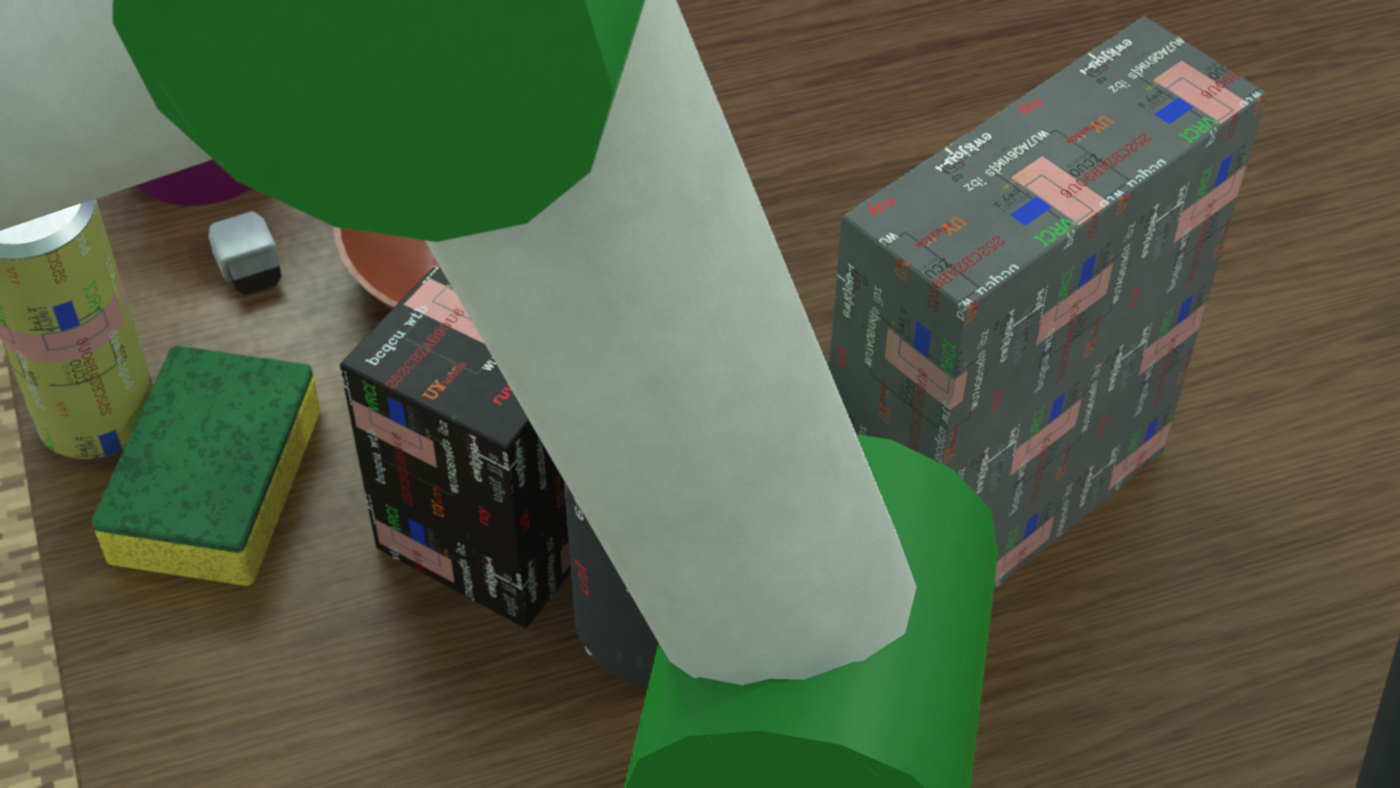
Input: Camera distance of the sponge @ (x=208, y=466)?
[A] 84.9 centimeters
[B] 139.4 centimeters
Output: A
Input: Which has the lower depth value, the spot at pixel (x=0, y=368) or the can @ (x=71, y=333)?
[A] the can @ (x=71, y=333)
[B] the spot at pixel (x=0, y=368)
Output: A
Input: Depth order question: does the spot at pixel (x=475, y=404) come after the spot at pixel (x=807, y=363) going away from the camera?
[A] No
[B] Yes
Output: B
Input: Find the distance between the box @ (x=454, y=458) and the camera.
[A] 19.5 centimeters
[B] 30.8 centimeters
[C] 76.8 centimeters
[D] 48.7 centimeters
Output: C
